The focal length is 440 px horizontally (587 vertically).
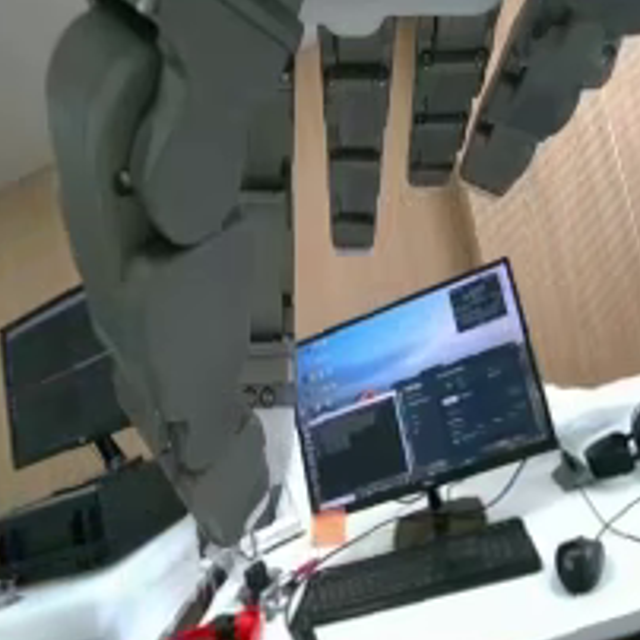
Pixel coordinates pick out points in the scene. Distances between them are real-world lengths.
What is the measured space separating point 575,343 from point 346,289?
132.1 centimetres

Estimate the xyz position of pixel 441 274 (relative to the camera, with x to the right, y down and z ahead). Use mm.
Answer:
(753, -213, 2673)

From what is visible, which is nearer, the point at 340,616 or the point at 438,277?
the point at 340,616

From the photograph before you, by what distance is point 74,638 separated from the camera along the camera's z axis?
0.87 metres

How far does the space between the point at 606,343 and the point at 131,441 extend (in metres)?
2.80

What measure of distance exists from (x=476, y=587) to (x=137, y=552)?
2.487ft

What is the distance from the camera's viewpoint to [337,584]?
0.84 meters

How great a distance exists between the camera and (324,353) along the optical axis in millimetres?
1041

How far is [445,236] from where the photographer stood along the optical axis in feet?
8.79

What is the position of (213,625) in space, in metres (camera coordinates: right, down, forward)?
(-0.204, 0.444, 0.826)

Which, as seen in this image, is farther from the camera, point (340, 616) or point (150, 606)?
point (150, 606)

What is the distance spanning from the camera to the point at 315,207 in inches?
110.46

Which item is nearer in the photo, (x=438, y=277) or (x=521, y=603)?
(x=521, y=603)

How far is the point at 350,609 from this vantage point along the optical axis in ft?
2.47

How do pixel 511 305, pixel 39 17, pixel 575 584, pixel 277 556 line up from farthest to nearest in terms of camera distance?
pixel 39 17, pixel 277 556, pixel 511 305, pixel 575 584

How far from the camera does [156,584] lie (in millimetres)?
1029

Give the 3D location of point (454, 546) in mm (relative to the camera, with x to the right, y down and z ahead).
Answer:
(257, 326, 814)

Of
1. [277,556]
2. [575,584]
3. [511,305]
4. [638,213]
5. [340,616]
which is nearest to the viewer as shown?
[575,584]

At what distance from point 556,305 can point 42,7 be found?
113.91 inches

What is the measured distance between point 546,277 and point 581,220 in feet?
1.04

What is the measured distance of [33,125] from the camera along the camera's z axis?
8.449ft

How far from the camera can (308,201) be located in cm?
281.3

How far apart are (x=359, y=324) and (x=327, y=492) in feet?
0.99
